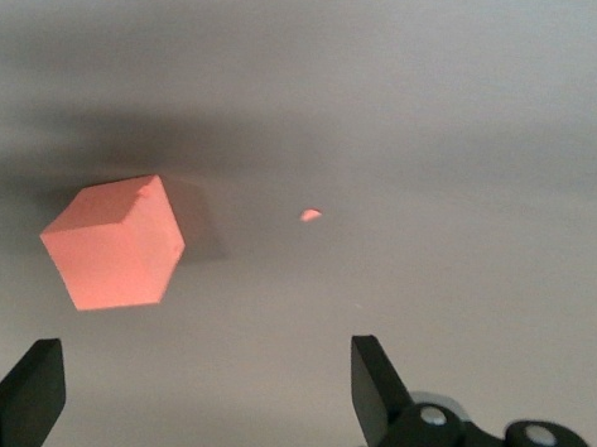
Before grasping the orange block, should you move the gripper right? True or false?
False.

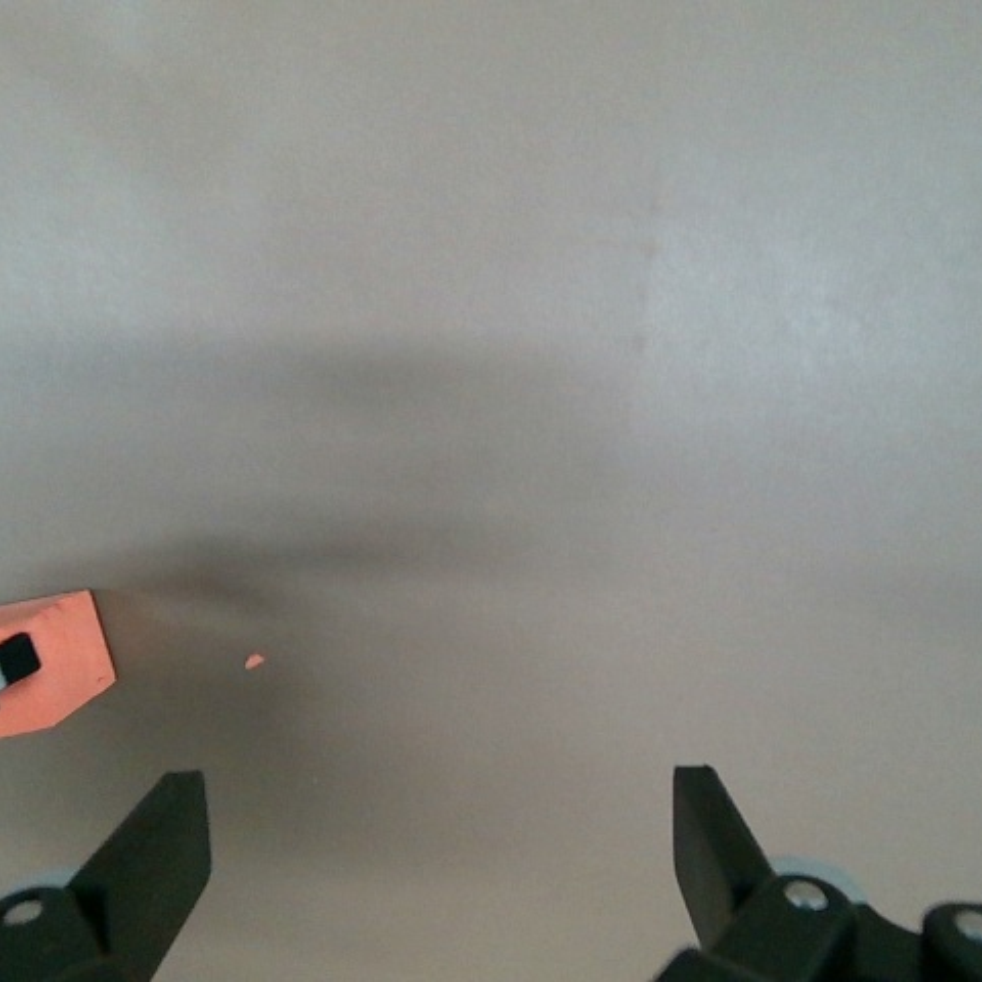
Before grasping the orange block at <48, 667>, should you move the gripper right? True or false?
False.

